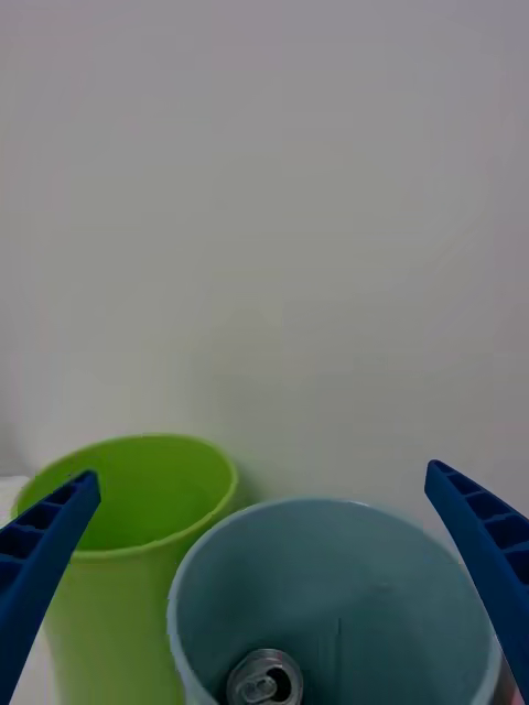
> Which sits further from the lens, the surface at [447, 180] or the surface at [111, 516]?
The surface at [111, 516]
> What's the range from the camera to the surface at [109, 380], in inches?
20.0 inches
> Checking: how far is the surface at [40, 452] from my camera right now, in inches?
28.0 inches
